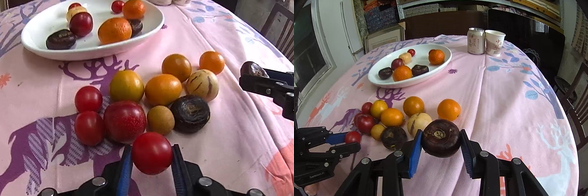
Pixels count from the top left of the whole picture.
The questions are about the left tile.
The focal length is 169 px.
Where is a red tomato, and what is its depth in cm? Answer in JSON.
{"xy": [152, 153], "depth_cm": 10.5}
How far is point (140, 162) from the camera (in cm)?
10.6
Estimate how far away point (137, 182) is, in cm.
13.7
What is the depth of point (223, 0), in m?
1.16
